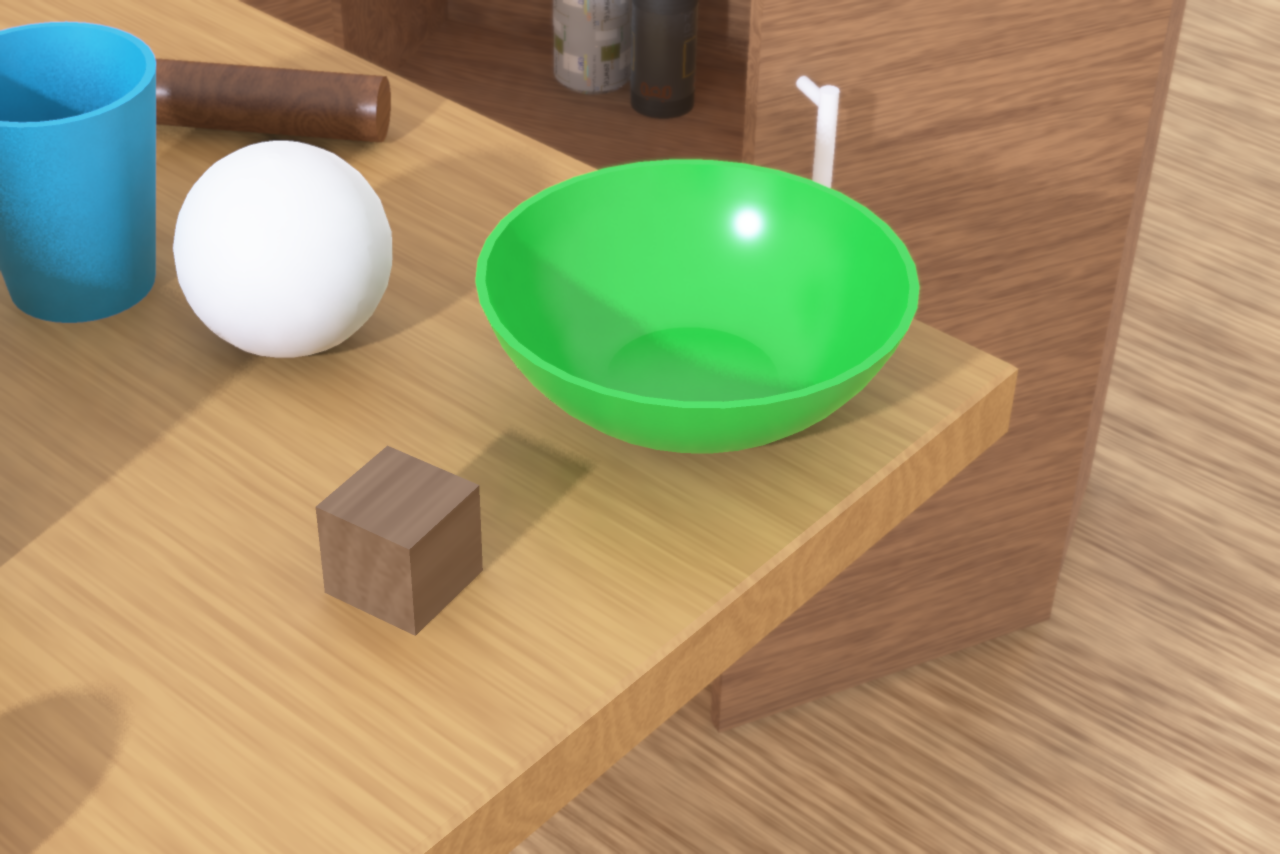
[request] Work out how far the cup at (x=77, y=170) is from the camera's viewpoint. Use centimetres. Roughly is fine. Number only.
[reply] 62
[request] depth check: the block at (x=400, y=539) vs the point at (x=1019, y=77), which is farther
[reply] point at (x=1019, y=77)
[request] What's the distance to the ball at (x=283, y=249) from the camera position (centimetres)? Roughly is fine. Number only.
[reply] 60
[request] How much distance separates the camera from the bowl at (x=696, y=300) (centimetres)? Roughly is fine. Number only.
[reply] 67
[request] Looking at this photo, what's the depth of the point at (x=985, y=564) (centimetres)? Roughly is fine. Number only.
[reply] 150
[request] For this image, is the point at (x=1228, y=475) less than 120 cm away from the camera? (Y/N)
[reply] N
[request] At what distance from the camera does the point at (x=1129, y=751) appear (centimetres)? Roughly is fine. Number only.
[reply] 147
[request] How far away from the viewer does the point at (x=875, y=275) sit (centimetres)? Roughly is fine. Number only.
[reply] 63
